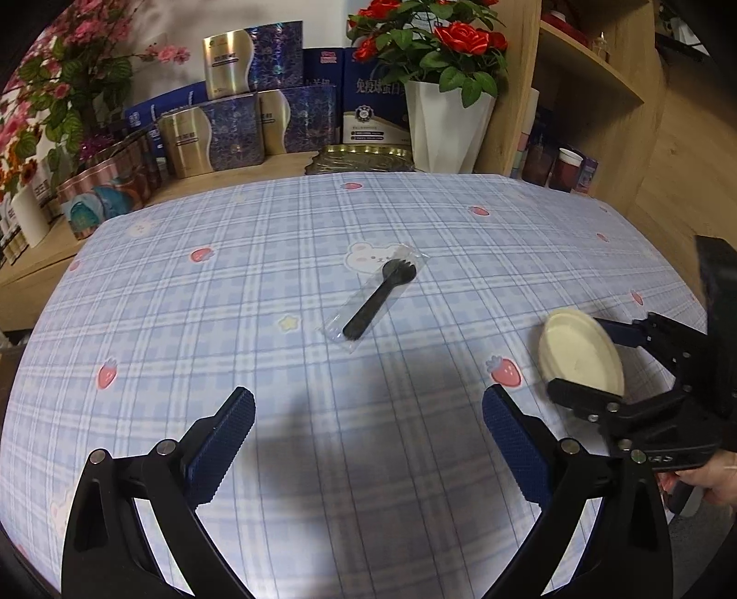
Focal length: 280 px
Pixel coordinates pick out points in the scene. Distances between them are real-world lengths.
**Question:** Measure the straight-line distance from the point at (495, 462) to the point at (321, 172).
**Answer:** 19 inches

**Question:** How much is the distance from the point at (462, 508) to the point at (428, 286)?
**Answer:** 7 inches

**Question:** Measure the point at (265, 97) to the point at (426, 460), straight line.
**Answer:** 26 inches

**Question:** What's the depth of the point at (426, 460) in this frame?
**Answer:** 6 inches

